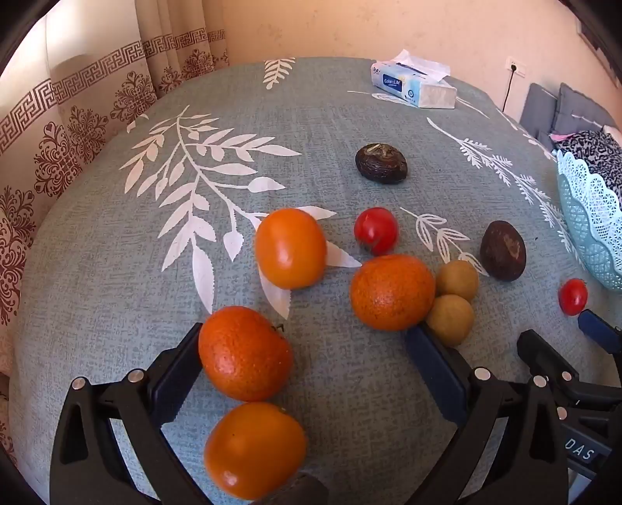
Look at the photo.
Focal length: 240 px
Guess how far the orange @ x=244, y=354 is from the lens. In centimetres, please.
Around 7.4 centimeters
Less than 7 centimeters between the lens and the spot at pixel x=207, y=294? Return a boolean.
False
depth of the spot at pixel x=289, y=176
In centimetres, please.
Around 18.1 centimeters
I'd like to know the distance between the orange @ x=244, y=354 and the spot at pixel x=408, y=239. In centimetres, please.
Around 11.8 centimeters
